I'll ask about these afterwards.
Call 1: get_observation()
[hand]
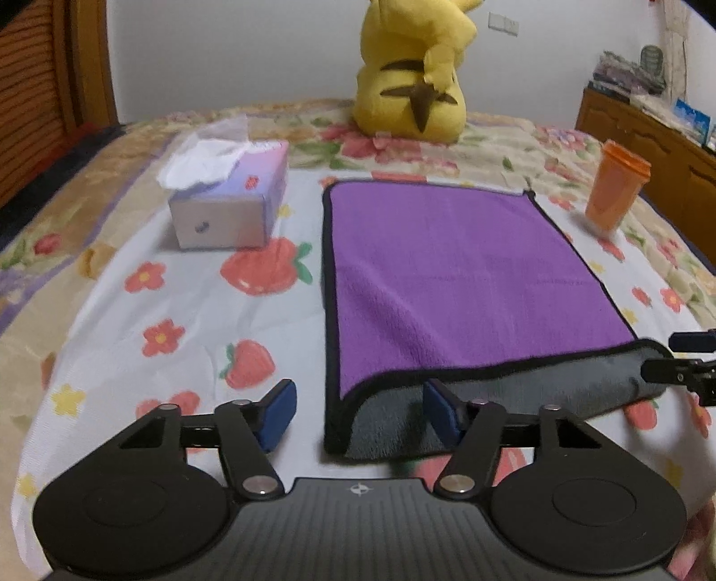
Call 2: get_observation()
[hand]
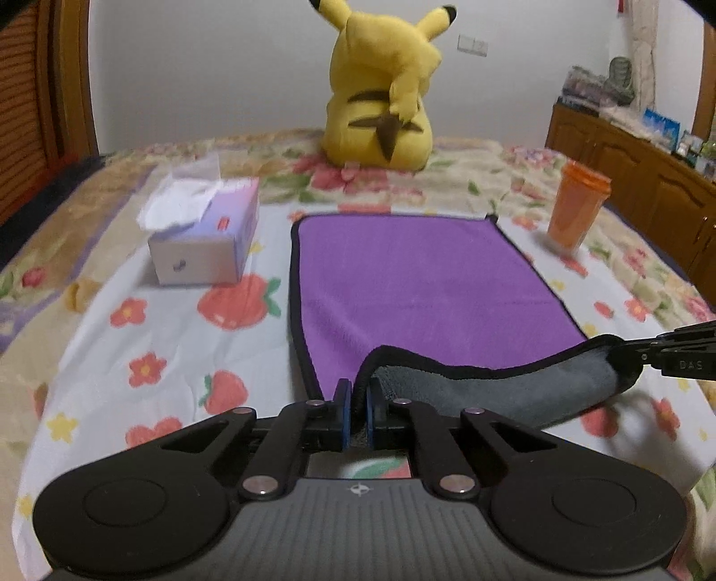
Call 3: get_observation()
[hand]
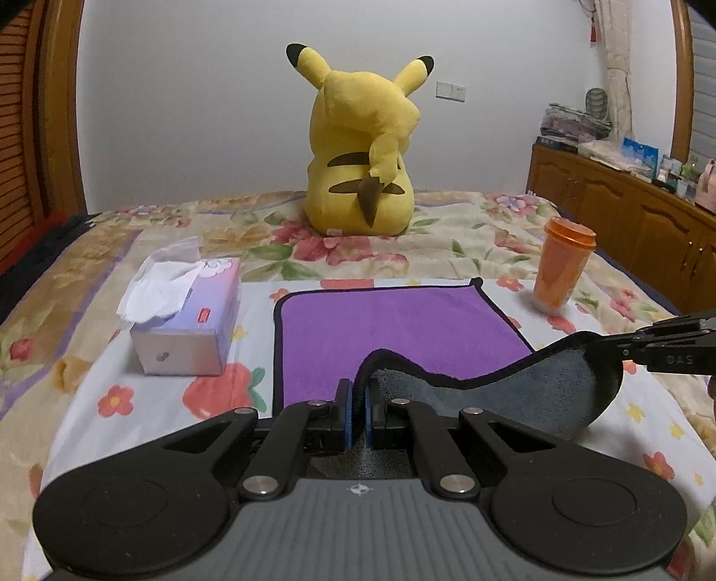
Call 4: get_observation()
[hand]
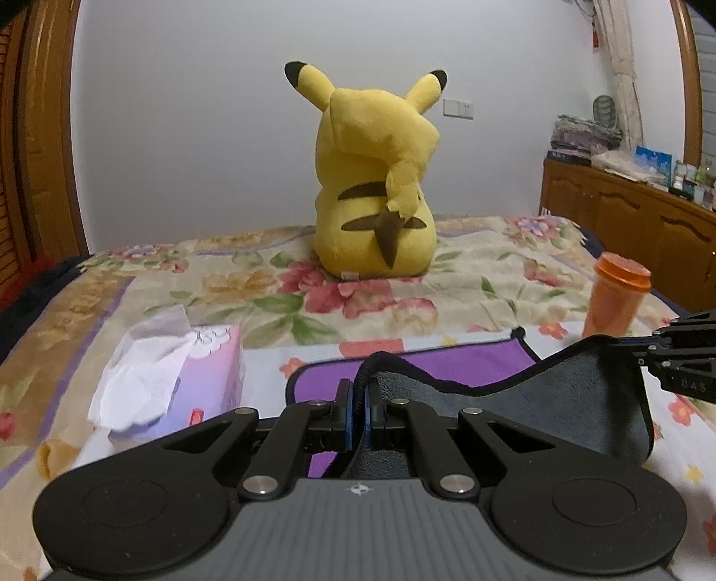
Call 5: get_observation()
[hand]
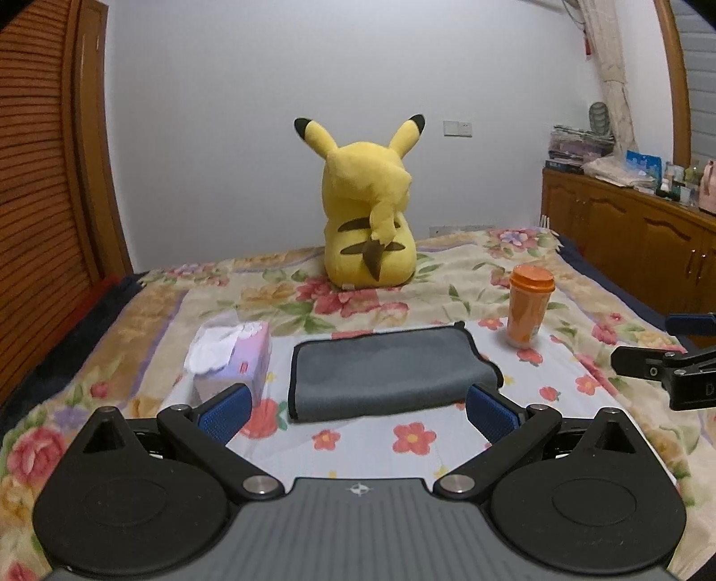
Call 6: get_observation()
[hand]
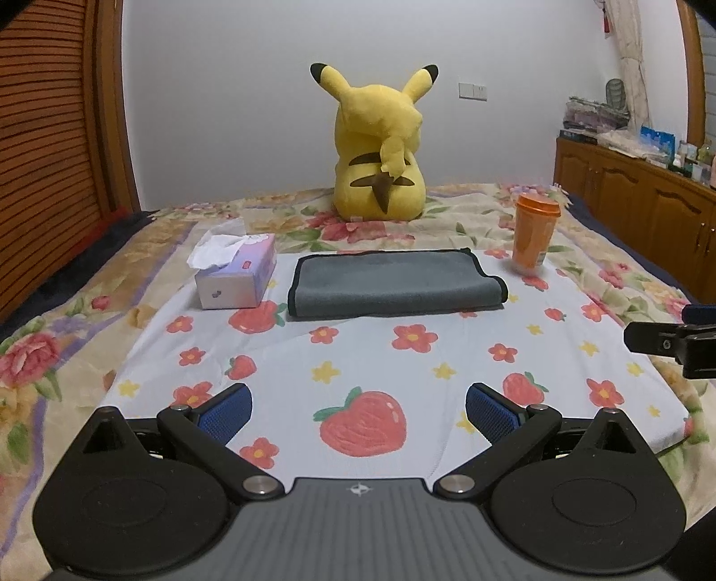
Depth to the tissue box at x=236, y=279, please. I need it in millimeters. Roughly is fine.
426 mm
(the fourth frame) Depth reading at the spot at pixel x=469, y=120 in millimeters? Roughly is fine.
1430 mm
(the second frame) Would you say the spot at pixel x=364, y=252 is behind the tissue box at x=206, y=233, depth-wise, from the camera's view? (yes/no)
yes
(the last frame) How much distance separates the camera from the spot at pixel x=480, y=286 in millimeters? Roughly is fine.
438 mm
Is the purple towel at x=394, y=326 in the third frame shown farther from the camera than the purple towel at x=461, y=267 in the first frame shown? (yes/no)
yes
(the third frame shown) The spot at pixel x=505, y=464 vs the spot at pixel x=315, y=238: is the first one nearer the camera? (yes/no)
yes
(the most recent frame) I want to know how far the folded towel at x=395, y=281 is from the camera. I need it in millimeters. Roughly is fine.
481 mm
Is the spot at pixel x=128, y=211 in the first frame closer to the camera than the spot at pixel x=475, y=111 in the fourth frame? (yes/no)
yes
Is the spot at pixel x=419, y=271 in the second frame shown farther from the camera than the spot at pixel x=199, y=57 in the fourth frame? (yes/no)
no
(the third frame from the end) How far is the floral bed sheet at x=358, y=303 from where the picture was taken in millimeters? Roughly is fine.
526 mm
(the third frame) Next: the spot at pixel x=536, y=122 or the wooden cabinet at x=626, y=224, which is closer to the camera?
the wooden cabinet at x=626, y=224
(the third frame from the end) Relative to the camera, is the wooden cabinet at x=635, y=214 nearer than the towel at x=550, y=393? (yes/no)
no
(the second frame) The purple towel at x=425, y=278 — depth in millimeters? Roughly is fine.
339 mm
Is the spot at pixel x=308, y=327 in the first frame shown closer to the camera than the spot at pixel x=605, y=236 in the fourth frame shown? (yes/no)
yes
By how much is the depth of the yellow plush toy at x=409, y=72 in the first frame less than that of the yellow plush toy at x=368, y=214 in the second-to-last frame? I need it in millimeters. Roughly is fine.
251 mm
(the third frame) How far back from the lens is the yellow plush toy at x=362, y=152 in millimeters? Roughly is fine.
603 mm
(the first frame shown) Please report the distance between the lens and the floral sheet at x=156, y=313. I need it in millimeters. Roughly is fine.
224 mm
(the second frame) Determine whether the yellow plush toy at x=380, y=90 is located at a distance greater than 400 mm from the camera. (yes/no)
yes
